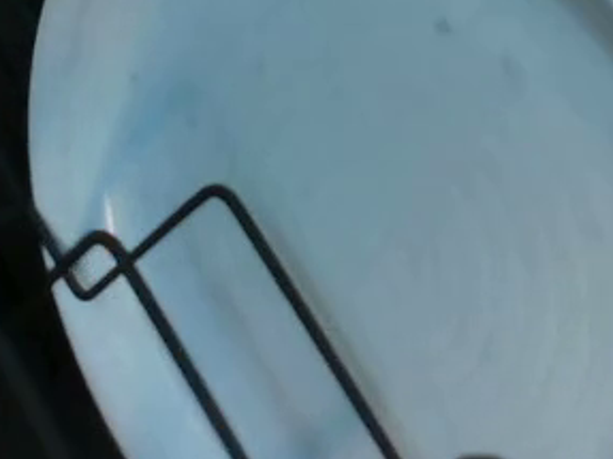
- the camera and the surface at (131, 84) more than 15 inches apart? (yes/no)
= no
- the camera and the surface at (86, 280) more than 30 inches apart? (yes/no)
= no
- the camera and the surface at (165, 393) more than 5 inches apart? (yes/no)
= yes
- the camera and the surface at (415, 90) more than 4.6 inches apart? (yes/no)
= yes
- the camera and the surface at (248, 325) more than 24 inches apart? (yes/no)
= no
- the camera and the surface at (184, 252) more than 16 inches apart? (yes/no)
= no
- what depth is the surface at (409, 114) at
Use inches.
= 9.4
